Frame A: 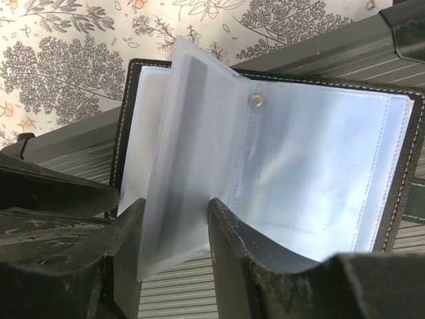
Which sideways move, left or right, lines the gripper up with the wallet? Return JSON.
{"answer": "right"}

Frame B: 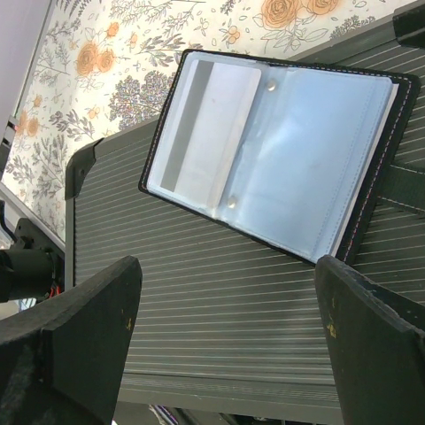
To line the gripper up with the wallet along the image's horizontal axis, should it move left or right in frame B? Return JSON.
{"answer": "right"}

